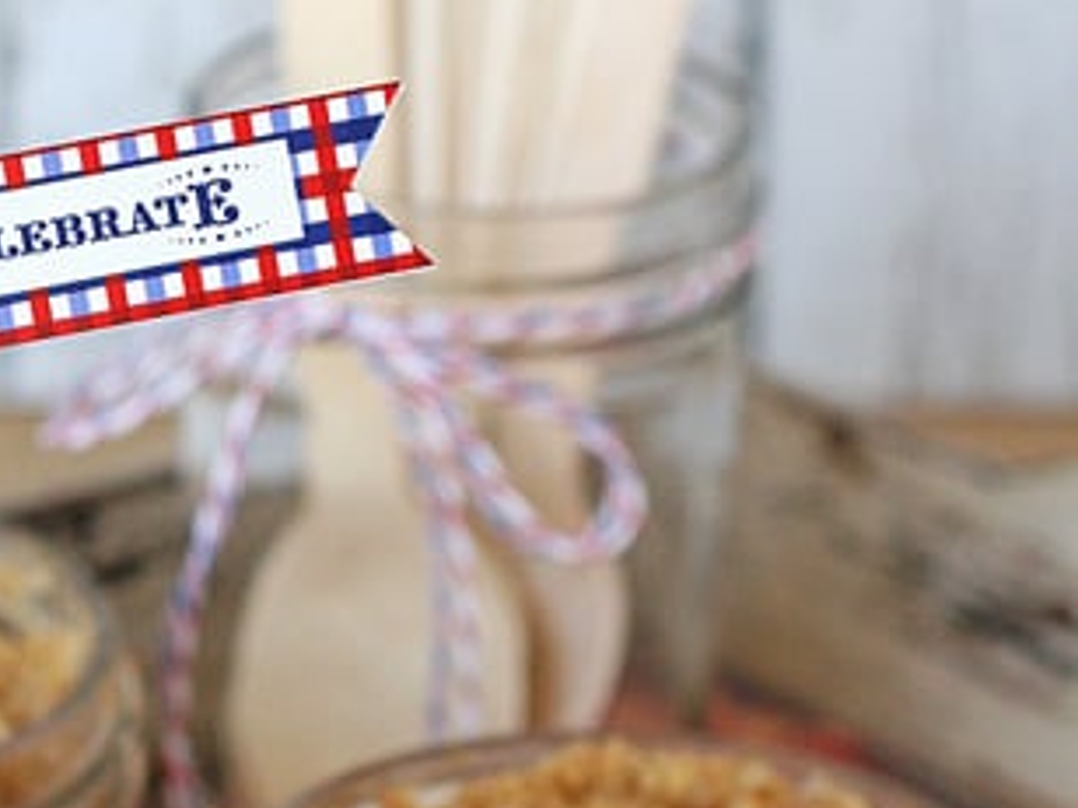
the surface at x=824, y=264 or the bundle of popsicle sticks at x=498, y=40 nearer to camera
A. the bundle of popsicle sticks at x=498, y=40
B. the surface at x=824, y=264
A. the bundle of popsicle sticks at x=498, y=40
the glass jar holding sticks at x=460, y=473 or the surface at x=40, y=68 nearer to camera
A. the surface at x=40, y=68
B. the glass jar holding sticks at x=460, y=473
B. the glass jar holding sticks at x=460, y=473
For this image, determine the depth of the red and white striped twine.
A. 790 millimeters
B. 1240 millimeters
A. 790 millimeters
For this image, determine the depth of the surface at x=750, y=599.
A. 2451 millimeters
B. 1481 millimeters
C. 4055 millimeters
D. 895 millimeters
D. 895 millimeters
